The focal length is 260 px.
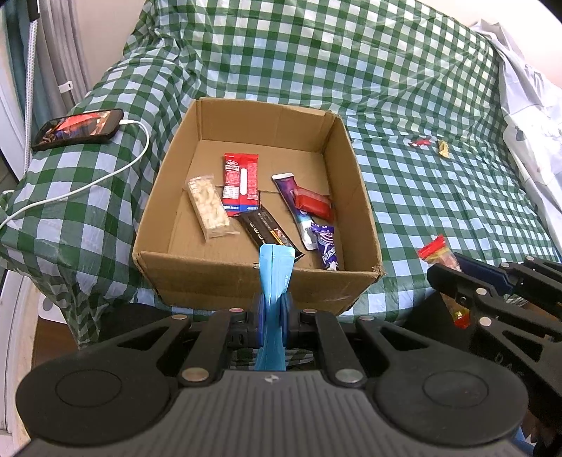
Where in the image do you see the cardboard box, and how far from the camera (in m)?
(197, 278), 0.275 m

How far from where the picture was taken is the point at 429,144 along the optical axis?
26.20 inches

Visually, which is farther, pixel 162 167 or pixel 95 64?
pixel 95 64

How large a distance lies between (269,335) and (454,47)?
3.280ft

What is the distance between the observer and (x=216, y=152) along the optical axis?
0.48m

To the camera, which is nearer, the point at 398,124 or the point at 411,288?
the point at 411,288

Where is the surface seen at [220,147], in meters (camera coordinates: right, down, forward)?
(-0.105, -0.173, 0.491)

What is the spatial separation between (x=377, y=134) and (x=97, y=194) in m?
0.67

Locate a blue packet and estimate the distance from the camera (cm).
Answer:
(274,271), 15.8 cm

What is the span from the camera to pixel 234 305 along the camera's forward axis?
33.3 cm

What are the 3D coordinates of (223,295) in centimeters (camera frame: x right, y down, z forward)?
(-6.1, 7.3, 30.7)

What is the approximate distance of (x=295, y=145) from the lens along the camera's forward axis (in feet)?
1.68

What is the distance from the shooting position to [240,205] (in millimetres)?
412

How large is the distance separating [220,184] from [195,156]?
0.305ft

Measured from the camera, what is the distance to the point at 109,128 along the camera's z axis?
0.30 m

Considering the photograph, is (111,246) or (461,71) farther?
(461,71)

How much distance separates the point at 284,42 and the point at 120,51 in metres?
0.62

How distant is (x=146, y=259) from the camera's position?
0.810 feet

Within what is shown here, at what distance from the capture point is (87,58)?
63.5 centimetres
